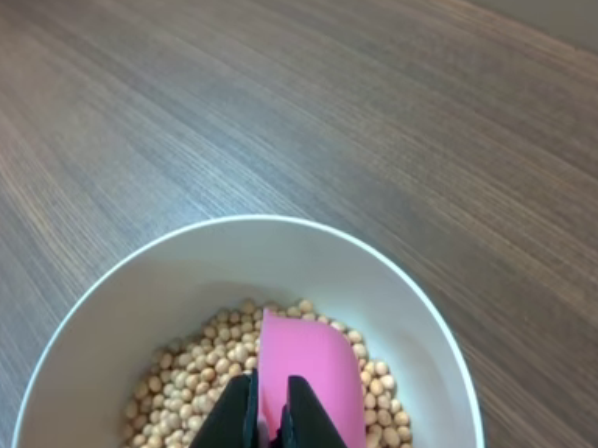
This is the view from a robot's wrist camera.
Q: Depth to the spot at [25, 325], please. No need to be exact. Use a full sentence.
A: Relative to the camera, the spot at [25, 325] sits at a depth of 32 centimetres.
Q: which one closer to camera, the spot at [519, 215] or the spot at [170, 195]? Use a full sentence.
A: In the comparison between the spot at [519, 215] and the spot at [170, 195], the closer to the camera is the spot at [519, 215].
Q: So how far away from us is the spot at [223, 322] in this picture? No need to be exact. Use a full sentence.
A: The camera is separated from the spot at [223, 322] by 25 centimetres.
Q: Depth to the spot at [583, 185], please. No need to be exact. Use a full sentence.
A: From where the picture was taken, the spot at [583, 185] is about 32 centimetres away.
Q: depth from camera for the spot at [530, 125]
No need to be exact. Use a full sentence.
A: From the lens, the spot at [530, 125] is about 35 centimetres away.
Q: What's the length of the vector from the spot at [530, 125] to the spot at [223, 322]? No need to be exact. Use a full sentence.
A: The straight-line distance between the spot at [530, 125] and the spot at [223, 322] is 24 centimetres.
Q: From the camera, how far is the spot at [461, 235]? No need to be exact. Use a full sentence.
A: The z-distance from the camera to the spot at [461, 235] is 31 centimetres.
